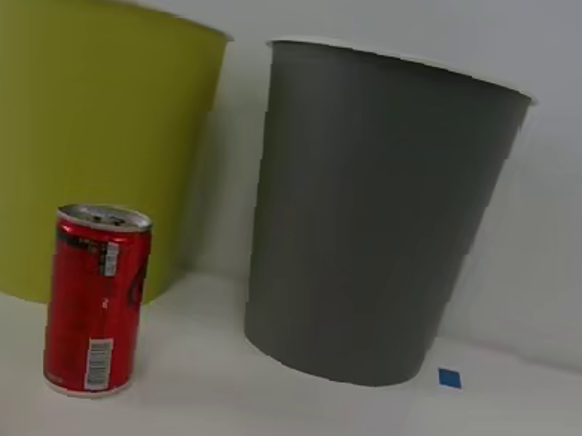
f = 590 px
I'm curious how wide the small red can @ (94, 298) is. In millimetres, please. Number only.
48
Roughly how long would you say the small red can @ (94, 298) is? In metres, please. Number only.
0.111
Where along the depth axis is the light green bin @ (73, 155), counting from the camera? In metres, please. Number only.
0.415
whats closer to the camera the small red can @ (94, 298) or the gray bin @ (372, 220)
small red can
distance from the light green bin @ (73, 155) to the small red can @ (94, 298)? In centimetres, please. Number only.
15.0
